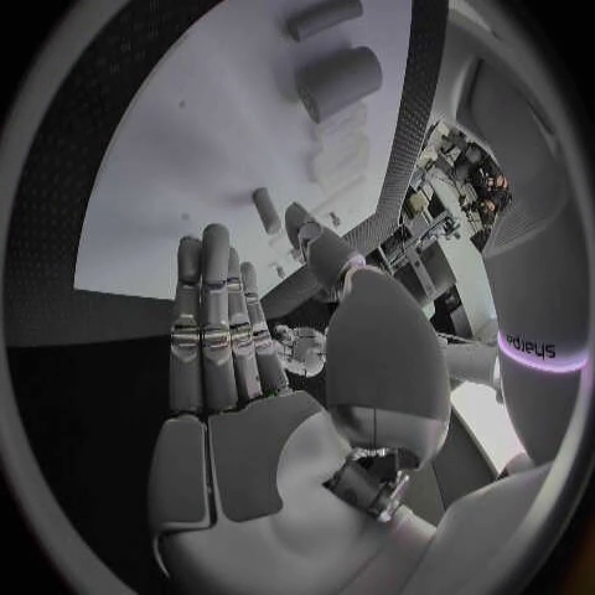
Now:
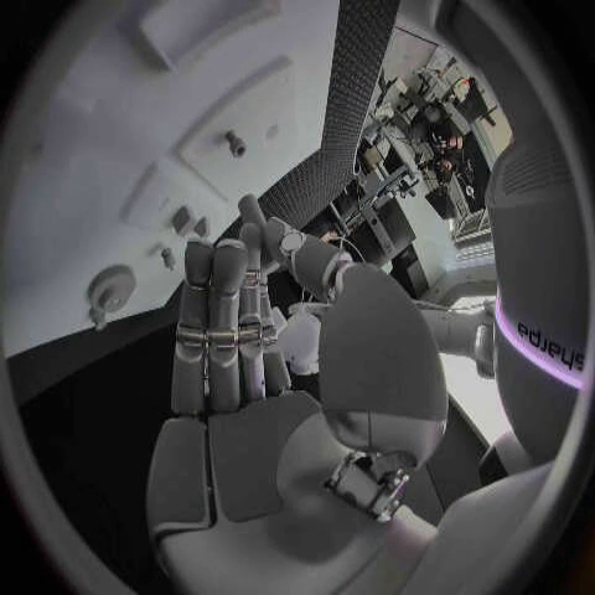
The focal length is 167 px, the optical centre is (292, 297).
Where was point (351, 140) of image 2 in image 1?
[397, 202]
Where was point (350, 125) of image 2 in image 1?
[396, 194]
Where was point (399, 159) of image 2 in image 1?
[441, 204]
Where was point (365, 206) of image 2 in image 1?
[409, 248]
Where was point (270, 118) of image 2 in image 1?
[351, 200]
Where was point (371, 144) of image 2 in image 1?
[415, 190]
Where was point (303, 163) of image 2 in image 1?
[363, 220]
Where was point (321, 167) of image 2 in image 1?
[374, 222]
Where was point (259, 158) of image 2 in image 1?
[340, 220]
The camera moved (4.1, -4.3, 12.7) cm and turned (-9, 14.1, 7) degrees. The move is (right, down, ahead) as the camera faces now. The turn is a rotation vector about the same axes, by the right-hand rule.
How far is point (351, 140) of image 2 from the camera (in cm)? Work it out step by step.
Same point in image 1: (397, 202)
Lens distortion: too large to triangulate
Depth by eye ≈ 28.6 cm
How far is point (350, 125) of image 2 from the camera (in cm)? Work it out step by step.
Same point in image 1: (396, 194)
Lens distortion: too large to triangulate
Depth by eye ≈ 23.4 cm
